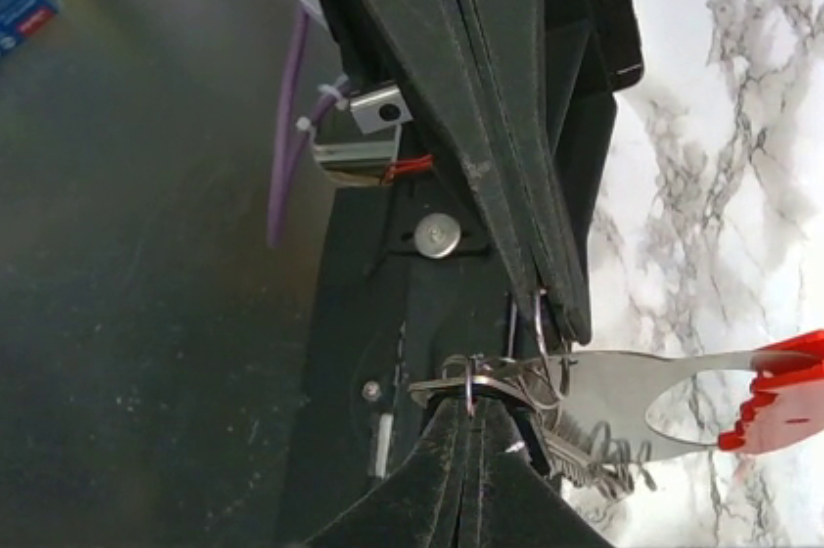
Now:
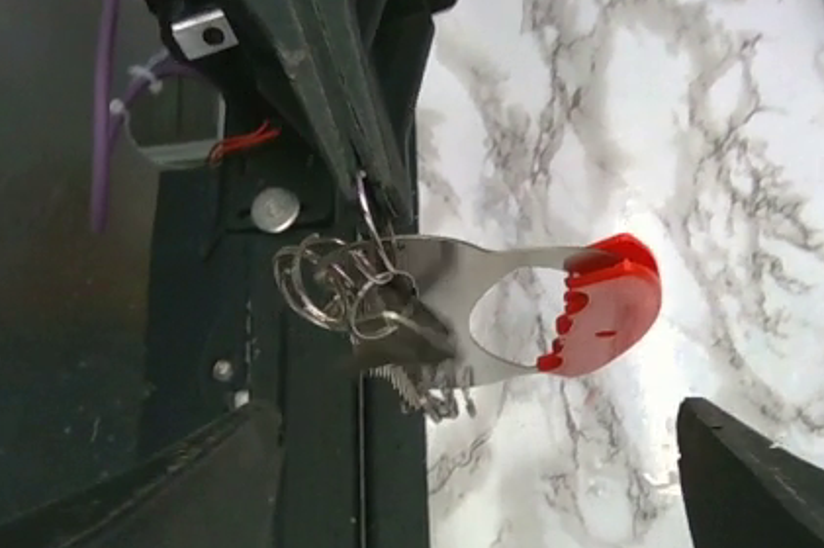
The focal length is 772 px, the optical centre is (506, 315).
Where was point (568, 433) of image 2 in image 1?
[711, 505]
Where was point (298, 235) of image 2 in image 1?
[457, 263]
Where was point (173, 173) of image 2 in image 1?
[348, 189]
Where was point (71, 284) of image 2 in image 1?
[248, 291]
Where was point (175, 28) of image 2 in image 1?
moved
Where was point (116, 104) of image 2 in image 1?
[303, 122]
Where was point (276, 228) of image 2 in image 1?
[437, 253]
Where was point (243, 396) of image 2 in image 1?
[388, 419]
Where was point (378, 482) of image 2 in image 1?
hidden
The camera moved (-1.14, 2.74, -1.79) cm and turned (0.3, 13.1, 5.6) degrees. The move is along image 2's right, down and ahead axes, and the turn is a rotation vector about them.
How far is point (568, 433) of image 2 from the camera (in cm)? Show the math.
In image 1: (711, 505)
Lens distortion: small
Corrected for the turn = (711, 505) rotated by (-0.3, -13.1, -5.6) degrees = (547, 491)
Parallax in y = 491 - 433 = 58 px
Pixels from centre = 491 - 315 = 176 px
Depth = (focal length × move down - pixels from centre × move ahead) / parallax = (772 × 2.74 - 176 × (-1.79)) / 58 = (2115.28 - (-315.04)) / 58 = 2430.32 / 58 = 41.9 cm
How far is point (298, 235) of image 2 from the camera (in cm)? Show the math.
In image 1: (457, 263)
Lens distortion: small
Corrected for the turn = (457, 263) rotated by (-0.3, -13.1, -5.6) degrees = (269, 279)
Parallax in y = 279 - 235 = 44 px
Pixels from centre = 279 - 315 = -36 px
Depth = (focal length × move down - pixels from centre × move ahead) / parallax = (772 × 2.74 - (-36) × (-1.79)) / 44 = (2115.28 - 64.44) / 44 = 2050.84 / 44 = 46.6 cm
